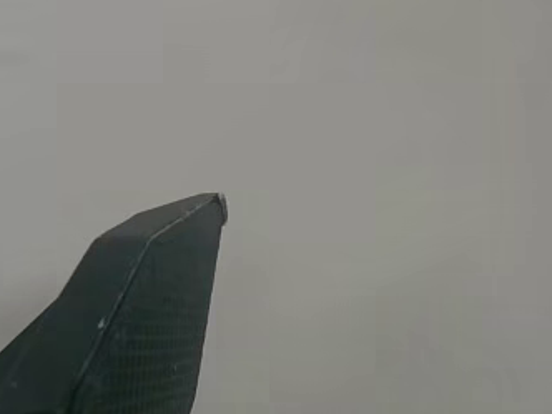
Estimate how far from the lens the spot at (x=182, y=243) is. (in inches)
Approx. 3.4 inches
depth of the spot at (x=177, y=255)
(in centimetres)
Approx. 8.4 centimetres
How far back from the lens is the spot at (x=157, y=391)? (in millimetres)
Approx. 75 millimetres
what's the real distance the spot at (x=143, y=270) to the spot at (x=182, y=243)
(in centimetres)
Approx. 1.2 centimetres
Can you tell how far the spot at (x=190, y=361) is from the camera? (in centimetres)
Approx. 8.6 centimetres
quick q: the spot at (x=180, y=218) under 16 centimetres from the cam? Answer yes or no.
Yes
